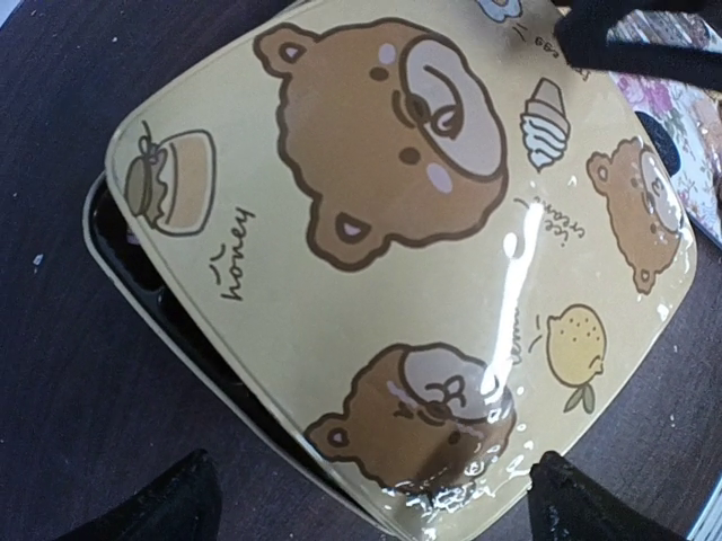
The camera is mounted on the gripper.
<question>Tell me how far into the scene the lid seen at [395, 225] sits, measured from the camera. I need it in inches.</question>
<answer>It's about 4.1 in away.</answer>
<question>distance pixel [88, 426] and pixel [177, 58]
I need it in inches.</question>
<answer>~8.2 in</answer>
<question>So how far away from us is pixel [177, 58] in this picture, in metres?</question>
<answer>Depth: 0.166 m.</answer>
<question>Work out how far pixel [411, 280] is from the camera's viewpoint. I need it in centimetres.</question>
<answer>Maybe 10.4 cm.</answer>
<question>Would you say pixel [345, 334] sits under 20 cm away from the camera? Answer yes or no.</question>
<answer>yes</answer>
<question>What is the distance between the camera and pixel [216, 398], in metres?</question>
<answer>0.168 m from the camera.</answer>
